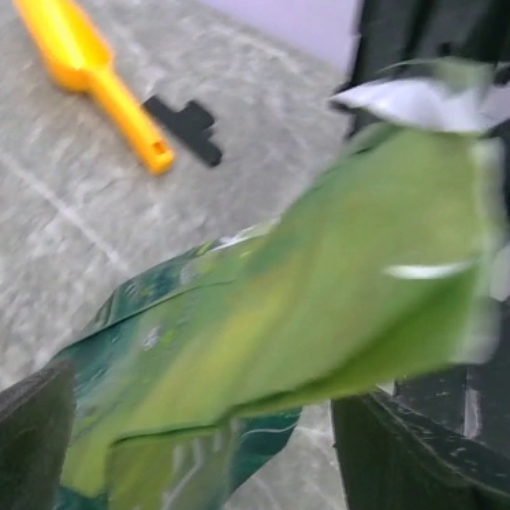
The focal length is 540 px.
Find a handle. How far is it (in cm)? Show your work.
Pixel: (111, 93)
Edges: (94, 71), (167, 167)
Span in pixels = √((167 − 94)² + (167 − 71)²) = 121 px
Actual span ≈ 11.3 cm
Depth = focal length × actual span / span in pixels = 540 × 11.3 / 121 = 50.4 cm
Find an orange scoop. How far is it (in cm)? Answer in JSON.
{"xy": [78, 58], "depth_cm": 49.2}
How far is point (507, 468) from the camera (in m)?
0.082
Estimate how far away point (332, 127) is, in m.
0.622
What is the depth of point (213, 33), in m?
0.661
